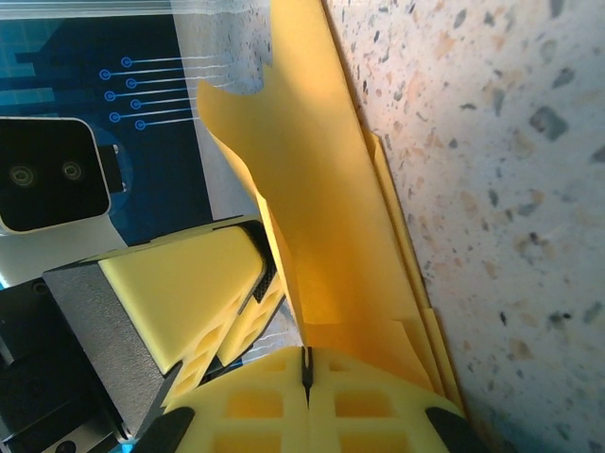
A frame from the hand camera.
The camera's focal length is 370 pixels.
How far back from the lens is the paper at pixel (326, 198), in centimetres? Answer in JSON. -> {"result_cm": 9.7}
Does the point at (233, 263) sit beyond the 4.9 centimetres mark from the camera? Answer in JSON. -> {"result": true}
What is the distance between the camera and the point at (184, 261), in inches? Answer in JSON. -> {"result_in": 3.9}
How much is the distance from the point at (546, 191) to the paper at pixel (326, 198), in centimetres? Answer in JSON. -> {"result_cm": 5.7}
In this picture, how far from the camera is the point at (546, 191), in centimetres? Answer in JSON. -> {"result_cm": 4.6}
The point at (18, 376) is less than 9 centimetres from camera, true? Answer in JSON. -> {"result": false}
